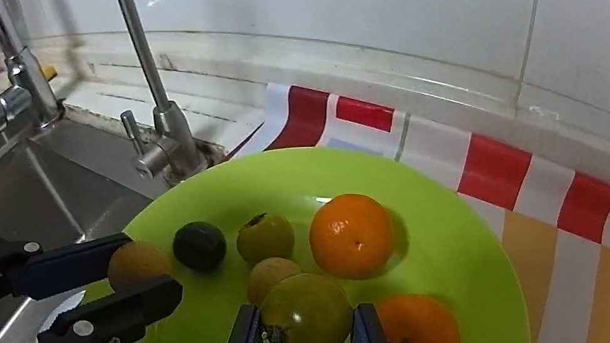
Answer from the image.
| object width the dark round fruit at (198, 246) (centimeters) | 2.8 |
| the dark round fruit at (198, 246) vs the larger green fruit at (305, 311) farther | dark round fruit |
